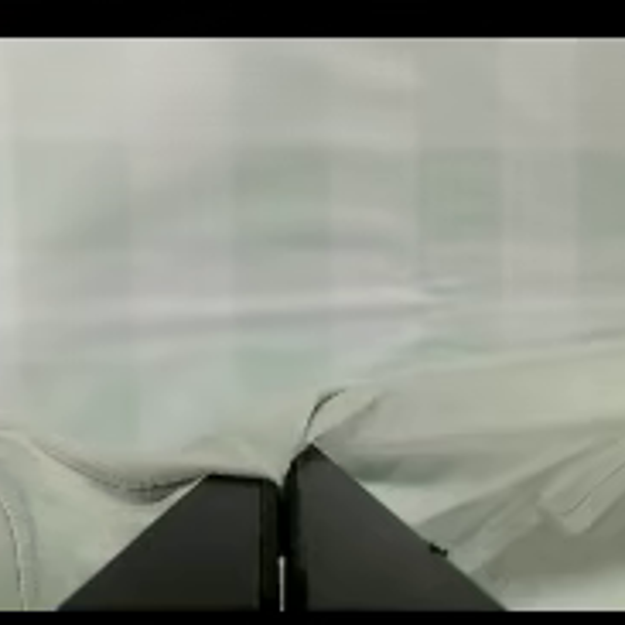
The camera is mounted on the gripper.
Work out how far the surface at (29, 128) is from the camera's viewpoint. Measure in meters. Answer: The z-distance from the camera to the surface at (29, 128) is 0.28 m.
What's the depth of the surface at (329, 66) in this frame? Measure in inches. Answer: In camera coordinates, the surface at (329, 66) has a depth of 12 in.
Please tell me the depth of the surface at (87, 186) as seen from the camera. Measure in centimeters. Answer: The z-distance from the camera to the surface at (87, 186) is 29 cm.
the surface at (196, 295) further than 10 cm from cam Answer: yes
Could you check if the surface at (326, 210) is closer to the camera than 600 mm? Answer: yes
